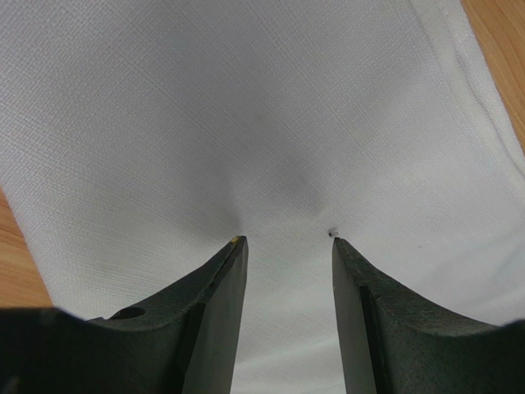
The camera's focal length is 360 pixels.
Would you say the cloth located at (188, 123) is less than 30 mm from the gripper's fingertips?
No
